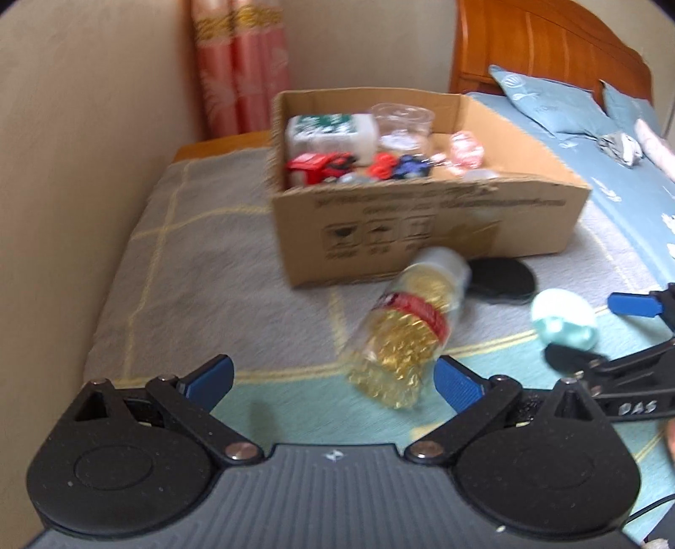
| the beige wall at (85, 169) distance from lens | 196 millimeters |
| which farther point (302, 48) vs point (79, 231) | Point (302, 48) |
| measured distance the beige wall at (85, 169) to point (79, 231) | 58 millimeters |
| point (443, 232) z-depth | 198 millimeters |
